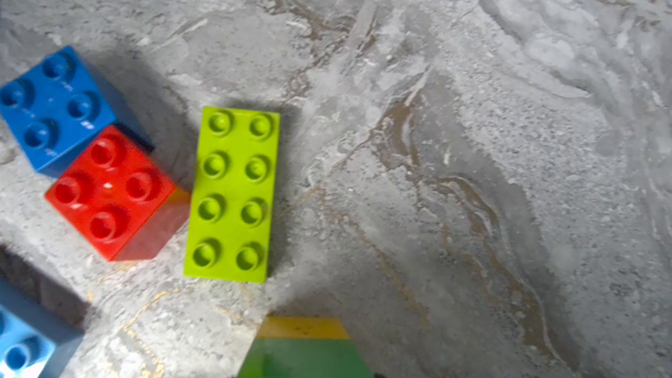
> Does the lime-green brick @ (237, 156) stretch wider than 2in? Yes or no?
no
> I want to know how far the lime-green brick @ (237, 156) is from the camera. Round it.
about 6in
